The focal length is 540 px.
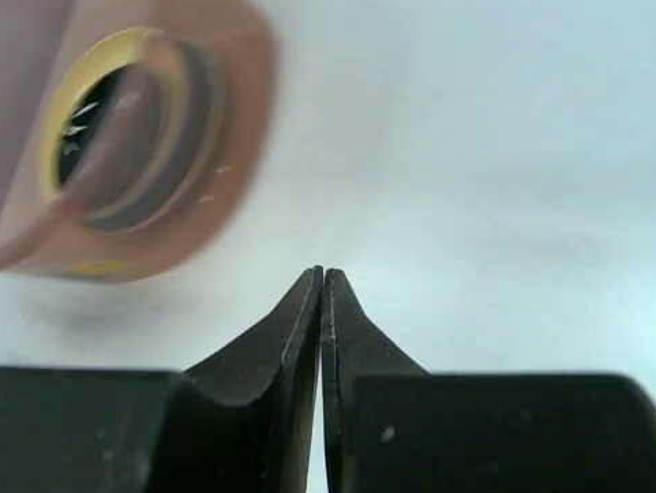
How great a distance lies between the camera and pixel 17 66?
0.669 m

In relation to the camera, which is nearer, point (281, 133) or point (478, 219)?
point (478, 219)

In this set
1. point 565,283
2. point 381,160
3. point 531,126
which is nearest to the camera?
point 565,283

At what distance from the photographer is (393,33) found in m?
0.439

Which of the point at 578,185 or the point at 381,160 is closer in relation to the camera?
the point at 578,185

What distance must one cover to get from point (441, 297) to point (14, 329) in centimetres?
52.5

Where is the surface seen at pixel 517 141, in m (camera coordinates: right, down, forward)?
(0.129, -0.071, 0.356)

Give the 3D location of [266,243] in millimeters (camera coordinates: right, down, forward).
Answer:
(-51, -3, 453)

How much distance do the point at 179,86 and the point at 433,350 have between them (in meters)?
0.328

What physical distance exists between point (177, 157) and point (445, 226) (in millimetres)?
256

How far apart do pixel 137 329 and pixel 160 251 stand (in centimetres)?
8.0

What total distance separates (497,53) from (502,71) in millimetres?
16

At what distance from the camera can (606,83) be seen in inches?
13.11

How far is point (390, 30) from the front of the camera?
0.441 meters

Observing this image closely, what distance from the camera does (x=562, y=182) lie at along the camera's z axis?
332 mm

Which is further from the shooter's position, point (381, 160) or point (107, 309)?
point (107, 309)

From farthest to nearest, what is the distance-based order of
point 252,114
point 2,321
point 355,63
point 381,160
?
point 2,321, point 252,114, point 355,63, point 381,160

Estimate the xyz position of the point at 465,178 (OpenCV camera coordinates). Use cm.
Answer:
(9.7, -4.8, 37.0)

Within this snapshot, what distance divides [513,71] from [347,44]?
15.7cm

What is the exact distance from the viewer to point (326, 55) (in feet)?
1.553

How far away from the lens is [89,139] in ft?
1.756

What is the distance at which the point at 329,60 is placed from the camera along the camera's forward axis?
1.544ft

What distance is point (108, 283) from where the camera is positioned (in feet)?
1.788
